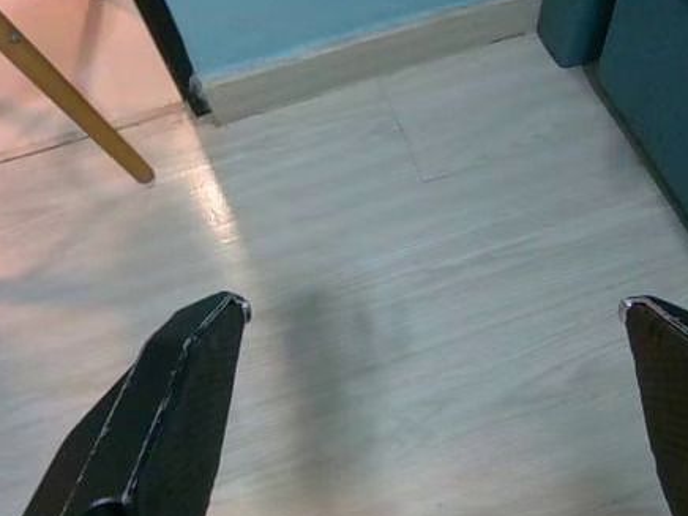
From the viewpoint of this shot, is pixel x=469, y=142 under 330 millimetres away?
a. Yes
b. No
b
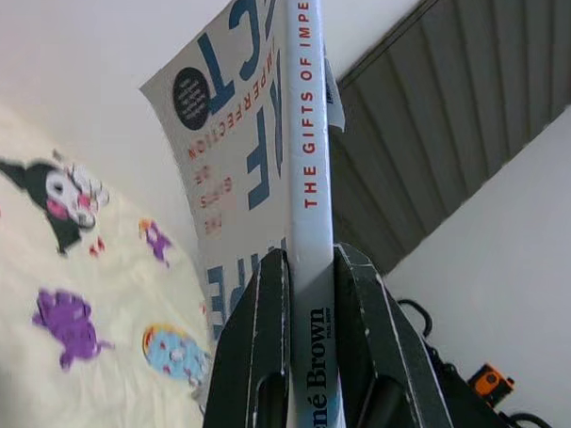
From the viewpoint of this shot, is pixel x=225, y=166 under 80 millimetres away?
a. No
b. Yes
a
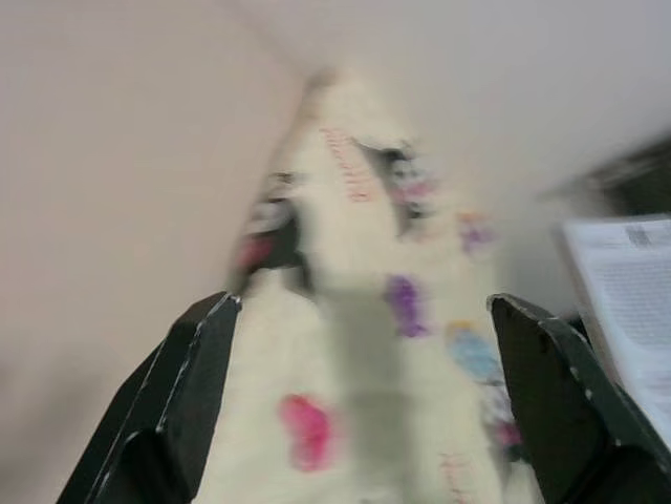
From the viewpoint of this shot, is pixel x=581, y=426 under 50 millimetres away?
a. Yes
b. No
b
